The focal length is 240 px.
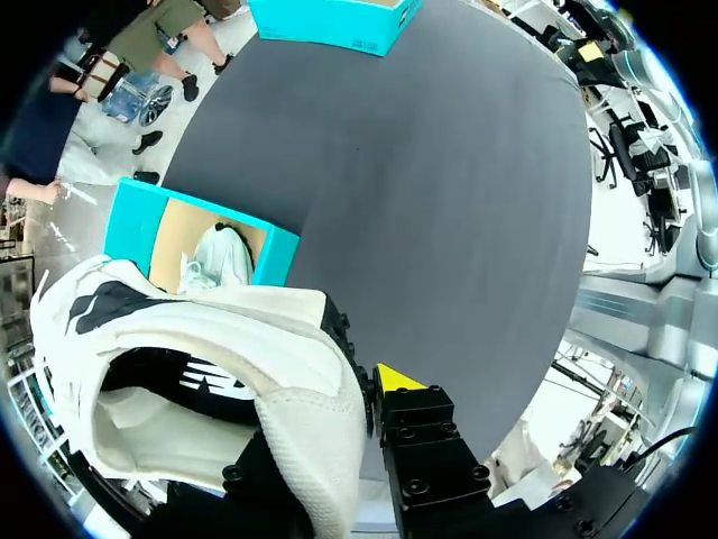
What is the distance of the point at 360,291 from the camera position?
1.234 ft

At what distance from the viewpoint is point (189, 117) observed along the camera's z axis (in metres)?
0.315

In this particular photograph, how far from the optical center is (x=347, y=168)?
35.5cm

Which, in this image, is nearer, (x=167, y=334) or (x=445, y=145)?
(x=167, y=334)

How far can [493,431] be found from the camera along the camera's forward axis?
0.442 meters

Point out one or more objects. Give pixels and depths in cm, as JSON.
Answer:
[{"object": "white sneaker", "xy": [226, 338], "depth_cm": 6.9}]

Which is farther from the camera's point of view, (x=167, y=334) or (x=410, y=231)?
(x=410, y=231)

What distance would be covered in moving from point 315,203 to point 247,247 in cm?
13.0

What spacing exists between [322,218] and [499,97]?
19.74 inches

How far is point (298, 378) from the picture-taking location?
0.068 metres

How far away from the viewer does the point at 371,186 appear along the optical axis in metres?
0.361

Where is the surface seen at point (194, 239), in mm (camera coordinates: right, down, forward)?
(-285, -62, 341)

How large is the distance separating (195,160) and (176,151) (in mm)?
71

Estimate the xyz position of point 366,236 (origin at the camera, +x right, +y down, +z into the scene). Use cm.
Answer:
(1.4, -6.0, 36.8)

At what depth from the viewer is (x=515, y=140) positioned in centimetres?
36.8

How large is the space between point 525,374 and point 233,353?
0.610 meters

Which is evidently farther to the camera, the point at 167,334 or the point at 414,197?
the point at 414,197

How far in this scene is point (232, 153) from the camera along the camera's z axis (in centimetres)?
33.7
